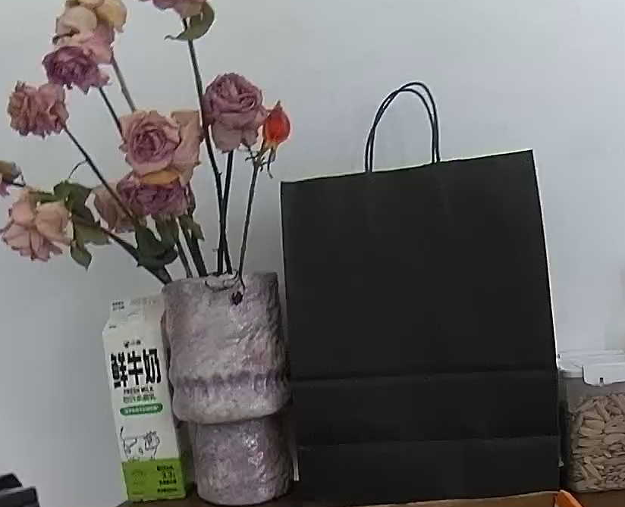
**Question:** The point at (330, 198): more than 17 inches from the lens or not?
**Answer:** yep

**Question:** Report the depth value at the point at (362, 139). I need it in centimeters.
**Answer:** ~64.7 centimeters

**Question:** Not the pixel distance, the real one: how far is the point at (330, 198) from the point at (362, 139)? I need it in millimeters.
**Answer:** ~126 millimeters

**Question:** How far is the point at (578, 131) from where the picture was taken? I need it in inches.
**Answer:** ~23.1 inches

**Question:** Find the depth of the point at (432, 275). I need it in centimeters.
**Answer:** ~51.7 centimeters

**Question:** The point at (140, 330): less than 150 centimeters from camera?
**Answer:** yep

